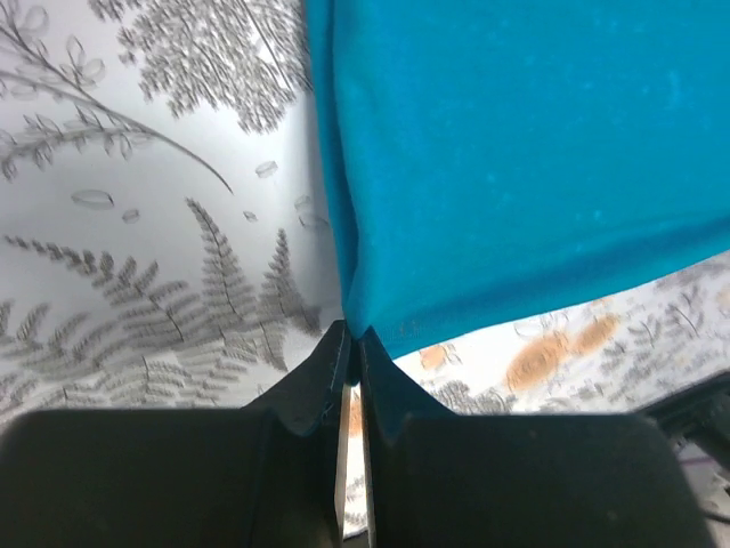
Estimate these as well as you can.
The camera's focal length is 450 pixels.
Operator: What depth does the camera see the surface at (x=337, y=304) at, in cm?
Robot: 16.3 cm.
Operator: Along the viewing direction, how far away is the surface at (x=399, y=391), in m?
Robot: 0.087 m.
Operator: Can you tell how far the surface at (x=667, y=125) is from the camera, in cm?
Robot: 16.8 cm.
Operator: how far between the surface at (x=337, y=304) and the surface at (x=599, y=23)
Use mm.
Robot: 121 mm.
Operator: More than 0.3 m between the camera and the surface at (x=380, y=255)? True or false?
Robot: False.
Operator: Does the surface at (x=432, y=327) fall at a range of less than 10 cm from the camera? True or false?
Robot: False.
